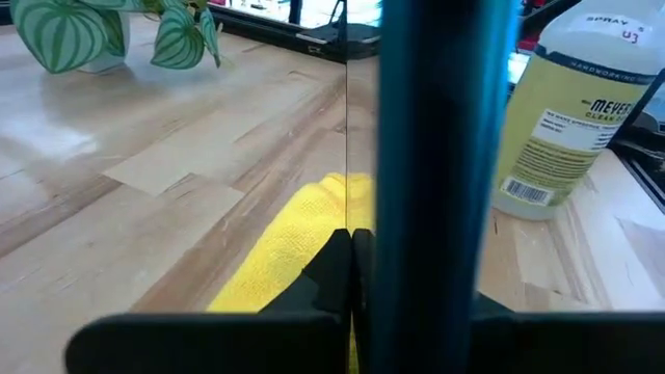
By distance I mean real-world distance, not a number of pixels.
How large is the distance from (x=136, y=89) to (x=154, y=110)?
48 mm

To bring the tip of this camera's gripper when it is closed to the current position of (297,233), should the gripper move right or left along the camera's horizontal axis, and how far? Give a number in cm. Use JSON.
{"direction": "left", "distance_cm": 3.2}

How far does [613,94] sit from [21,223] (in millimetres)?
339

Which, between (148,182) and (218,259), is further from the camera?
(148,182)

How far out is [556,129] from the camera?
21.8 centimetres

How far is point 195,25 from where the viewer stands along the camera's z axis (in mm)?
339

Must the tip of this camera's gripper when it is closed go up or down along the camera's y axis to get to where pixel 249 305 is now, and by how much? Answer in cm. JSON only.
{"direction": "down", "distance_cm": 3.4}

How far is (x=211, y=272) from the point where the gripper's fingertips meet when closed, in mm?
99

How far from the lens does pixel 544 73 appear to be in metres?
0.21

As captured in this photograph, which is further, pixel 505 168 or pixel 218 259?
pixel 505 168

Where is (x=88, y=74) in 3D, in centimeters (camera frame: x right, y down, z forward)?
(-24.6, -11.6, 33.2)

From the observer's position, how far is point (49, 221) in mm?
179

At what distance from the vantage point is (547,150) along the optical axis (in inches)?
8.92

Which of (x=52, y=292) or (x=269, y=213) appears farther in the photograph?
(x=269, y=213)

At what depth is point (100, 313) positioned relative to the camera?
0.14m

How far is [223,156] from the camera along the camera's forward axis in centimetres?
25.9

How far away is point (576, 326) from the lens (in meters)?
0.04

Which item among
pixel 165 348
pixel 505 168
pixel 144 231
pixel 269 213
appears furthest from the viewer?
pixel 505 168

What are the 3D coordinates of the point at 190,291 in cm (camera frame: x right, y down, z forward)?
(-6.9, 4.8, 16.0)

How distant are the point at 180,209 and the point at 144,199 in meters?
0.02

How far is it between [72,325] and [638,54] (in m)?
0.31

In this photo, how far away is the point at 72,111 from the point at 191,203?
15.6cm

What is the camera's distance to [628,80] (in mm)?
192

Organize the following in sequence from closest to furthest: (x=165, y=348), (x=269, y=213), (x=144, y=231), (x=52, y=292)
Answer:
(x=165, y=348) < (x=52, y=292) < (x=144, y=231) < (x=269, y=213)

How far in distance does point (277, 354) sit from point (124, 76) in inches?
15.57

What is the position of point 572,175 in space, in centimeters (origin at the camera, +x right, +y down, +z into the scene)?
(16.5, -1.1, 23.3)

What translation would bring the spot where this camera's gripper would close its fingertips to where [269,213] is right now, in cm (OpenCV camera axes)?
(-5.2, -0.4, 10.5)
